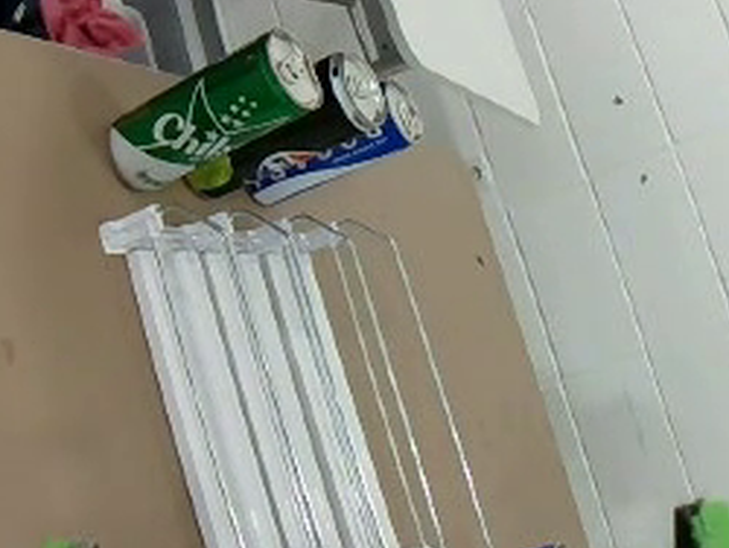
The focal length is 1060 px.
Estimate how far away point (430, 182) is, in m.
1.102
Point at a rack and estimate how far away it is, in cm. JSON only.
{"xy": [287, 327], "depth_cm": 73.2}
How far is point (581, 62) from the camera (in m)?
2.188
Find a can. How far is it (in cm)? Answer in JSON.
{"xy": [255, 88], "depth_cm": 58.3}
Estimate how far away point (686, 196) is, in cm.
209.2
